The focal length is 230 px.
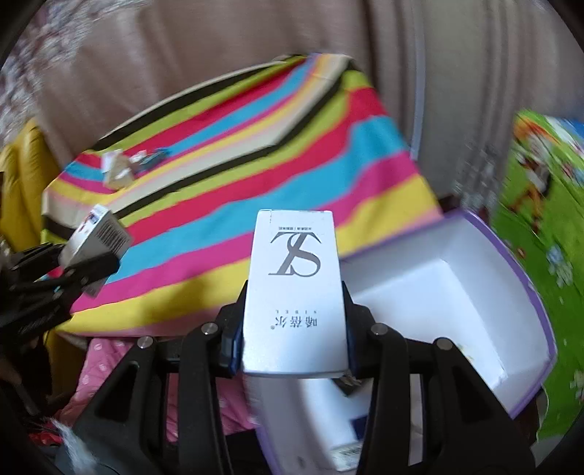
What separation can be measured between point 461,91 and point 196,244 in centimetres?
90.3

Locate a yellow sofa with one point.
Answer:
(18,175)

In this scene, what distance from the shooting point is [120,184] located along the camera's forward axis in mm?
485

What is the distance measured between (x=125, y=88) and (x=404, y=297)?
876 mm

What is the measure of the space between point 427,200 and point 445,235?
58 millimetres

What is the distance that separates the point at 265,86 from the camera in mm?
546

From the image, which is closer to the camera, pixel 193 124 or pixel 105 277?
pixel 105 277

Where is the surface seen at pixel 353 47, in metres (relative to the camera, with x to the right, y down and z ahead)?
(0.146, -0.441, 0.399)

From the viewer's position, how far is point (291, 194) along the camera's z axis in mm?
305

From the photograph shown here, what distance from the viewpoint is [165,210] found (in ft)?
1.173

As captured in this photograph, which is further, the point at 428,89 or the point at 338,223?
the point at 428,89

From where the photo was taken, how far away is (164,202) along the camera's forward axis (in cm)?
37.8

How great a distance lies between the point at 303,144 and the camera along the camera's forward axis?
36.2 centimetres

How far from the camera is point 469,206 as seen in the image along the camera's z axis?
32.94 inches

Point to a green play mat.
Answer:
[540, 219]

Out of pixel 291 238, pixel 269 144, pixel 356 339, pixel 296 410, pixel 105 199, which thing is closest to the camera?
pixel 356 339

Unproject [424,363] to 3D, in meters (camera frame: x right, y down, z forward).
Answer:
(0.048, 0.049, 0.061)

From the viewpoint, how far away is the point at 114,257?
0.423ft

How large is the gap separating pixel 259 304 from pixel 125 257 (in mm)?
348

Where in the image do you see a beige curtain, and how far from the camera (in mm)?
(219, 55), 489 mm
